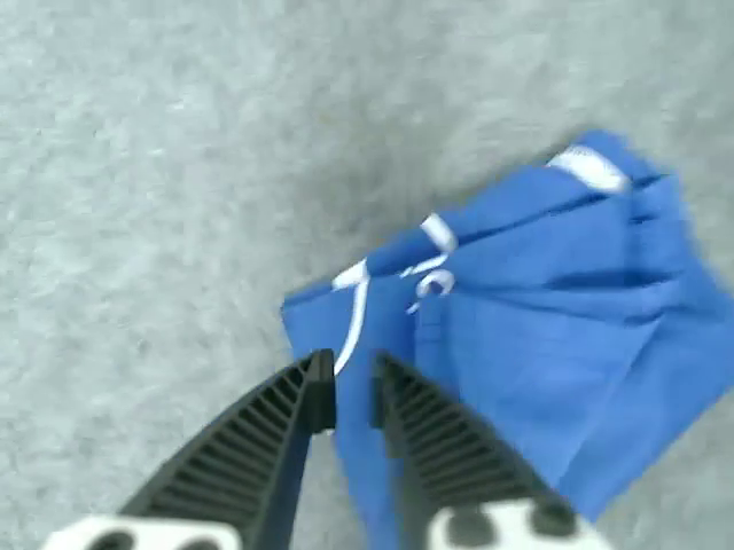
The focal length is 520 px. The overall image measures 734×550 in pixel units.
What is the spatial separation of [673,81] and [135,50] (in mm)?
266

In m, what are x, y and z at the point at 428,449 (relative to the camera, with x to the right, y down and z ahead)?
(0.011, 0.032, 0.094)

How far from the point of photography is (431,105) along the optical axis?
0.252 meters

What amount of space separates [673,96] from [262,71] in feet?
0.659

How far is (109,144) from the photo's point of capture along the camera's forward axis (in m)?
0.255

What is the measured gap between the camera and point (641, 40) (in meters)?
0.256

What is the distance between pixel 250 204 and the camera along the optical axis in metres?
0.248

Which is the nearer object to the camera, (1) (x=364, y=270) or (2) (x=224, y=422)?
(2) (x=224, y=422)

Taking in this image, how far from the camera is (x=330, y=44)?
25.9 centimetres

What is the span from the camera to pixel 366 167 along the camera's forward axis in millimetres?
249

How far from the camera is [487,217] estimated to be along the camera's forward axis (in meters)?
0.224

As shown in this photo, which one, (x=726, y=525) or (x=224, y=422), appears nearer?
(x=224, y=422)

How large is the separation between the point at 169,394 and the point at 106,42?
0.179 m

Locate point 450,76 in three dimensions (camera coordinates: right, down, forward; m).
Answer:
(0.042, -0.098, 0.254)

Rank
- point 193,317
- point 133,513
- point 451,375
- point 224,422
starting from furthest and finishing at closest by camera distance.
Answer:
point 193,317 → point 451,375 → point 224,422 → point 133,513

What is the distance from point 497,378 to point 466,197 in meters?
0.086

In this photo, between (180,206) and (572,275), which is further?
(180,206)

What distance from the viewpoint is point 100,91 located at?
0.850 feet

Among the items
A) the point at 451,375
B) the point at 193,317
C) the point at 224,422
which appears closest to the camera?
the point at 224,422

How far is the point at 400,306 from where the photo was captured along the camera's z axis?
0.737 feet

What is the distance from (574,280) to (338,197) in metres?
0.112

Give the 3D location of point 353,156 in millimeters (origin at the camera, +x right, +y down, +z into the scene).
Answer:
(-6, -58, 250)

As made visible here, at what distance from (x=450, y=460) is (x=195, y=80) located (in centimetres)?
23.4
